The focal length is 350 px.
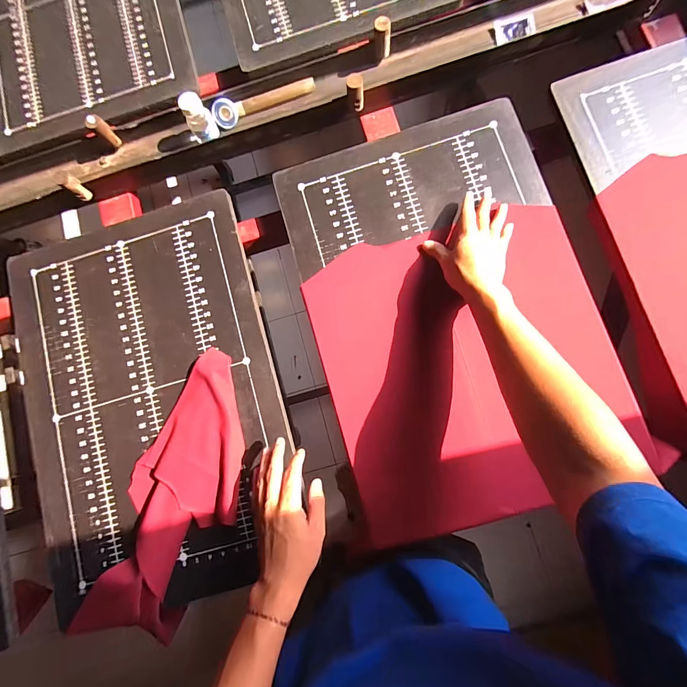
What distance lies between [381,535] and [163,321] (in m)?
0.456

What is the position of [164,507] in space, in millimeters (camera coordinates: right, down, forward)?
(-253, 233, 495)

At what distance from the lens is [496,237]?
0.503m

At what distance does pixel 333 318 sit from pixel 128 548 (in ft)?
1.507

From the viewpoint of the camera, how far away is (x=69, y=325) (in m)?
0.582

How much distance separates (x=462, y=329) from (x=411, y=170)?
0.881 feet

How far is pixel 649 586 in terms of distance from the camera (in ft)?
0.695

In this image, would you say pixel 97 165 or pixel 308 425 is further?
pixel 308 425

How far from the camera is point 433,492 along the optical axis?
48.8 centimetres

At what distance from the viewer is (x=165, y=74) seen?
24.87 inches

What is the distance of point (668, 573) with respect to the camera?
210 mm

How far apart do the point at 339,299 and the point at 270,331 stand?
951 mm

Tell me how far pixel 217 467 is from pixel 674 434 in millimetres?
674

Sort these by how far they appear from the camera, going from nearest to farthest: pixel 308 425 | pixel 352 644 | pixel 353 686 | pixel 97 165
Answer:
pixel 353 686 → pixel 352 644 → pixel 97 165 → pixel 308 425

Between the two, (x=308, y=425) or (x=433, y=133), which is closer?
(x=433, y=133)

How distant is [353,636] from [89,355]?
559 millimetres

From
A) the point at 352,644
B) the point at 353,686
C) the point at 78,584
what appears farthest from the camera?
the point at 78,584

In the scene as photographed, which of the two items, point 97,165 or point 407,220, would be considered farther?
point 97,165

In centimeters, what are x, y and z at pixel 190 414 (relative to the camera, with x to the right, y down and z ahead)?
(-22.6, 10.5, 51.7)

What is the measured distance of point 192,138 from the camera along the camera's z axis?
595 millimetres

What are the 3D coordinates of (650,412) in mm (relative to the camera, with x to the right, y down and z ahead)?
(477, 107, 543)

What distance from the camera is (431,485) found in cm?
49.1

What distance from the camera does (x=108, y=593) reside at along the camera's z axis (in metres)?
0.493
